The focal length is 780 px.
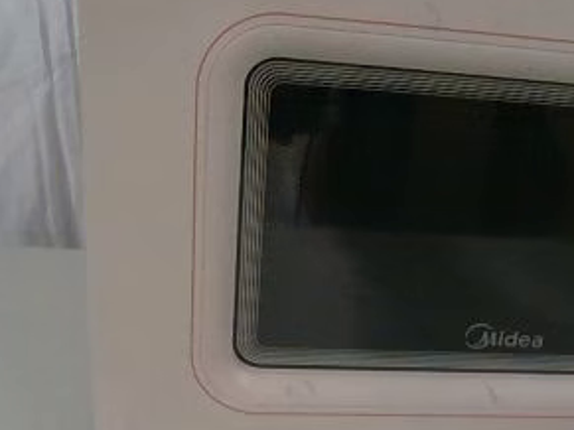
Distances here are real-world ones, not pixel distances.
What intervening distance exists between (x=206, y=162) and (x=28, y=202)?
0.41 metres

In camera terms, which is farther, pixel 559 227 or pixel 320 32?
pixel 559 227

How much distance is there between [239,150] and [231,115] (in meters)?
0.01

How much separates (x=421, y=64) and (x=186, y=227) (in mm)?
103

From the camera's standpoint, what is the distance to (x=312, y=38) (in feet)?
0.87

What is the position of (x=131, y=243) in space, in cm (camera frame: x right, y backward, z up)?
(-5.6, -29.3, -1.1)

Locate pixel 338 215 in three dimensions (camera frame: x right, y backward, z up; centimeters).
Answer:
(2.0, -29.8, -0.1)

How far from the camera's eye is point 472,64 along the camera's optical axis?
27.1cm

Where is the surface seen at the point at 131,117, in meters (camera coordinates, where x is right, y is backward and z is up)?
(-0.052, -0.274, 0.033)

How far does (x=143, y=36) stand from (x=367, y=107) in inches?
3.12

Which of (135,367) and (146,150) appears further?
(135,367)

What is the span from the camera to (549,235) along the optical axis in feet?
1.00

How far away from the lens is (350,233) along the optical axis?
30.1cm

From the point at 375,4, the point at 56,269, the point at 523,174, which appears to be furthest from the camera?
the point at 56,269

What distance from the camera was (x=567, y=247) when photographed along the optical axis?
30.7 centimetres

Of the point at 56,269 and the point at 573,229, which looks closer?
the point at 573,229

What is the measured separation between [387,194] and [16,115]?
418mm

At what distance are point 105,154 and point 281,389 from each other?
118mm

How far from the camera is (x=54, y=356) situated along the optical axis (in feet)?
1.50

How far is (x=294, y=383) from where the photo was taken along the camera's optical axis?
1.058 feet

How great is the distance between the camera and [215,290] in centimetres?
30.4

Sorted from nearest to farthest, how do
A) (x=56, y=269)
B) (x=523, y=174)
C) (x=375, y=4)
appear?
1. (x=375, y=4)
2. (x=523, y=174)
3. (x=56, y=269)

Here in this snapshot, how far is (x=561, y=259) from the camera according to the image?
0.31 meters
